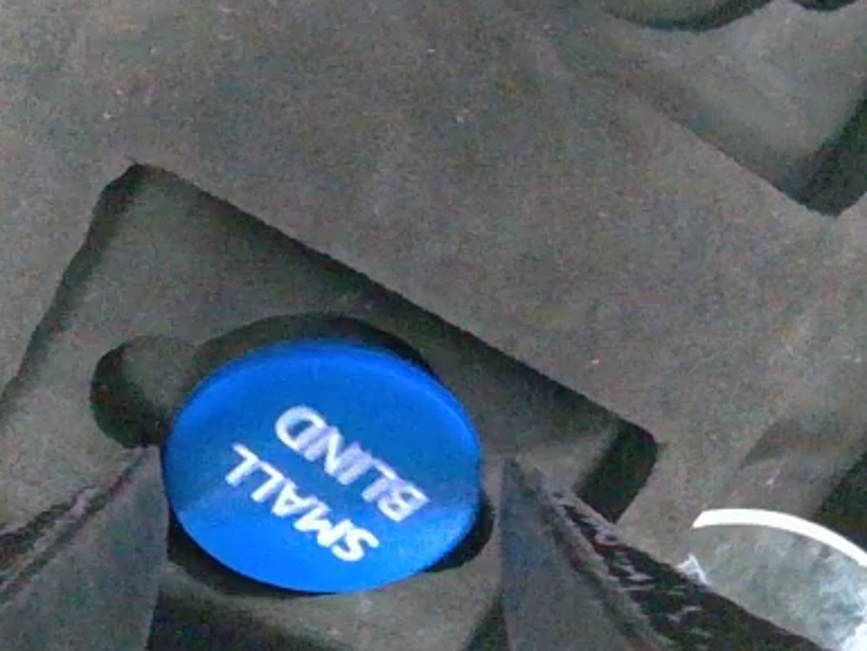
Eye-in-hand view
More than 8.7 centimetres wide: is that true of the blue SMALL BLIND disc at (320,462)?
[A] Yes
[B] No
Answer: [B] No
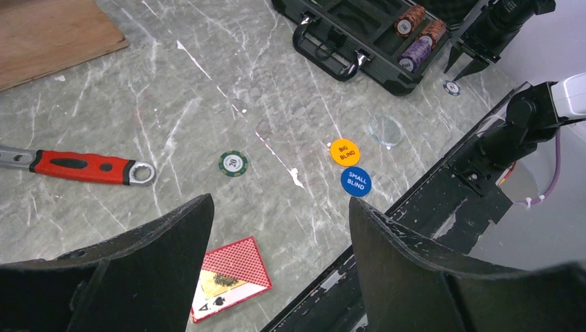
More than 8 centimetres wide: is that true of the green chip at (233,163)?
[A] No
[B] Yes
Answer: [A] No
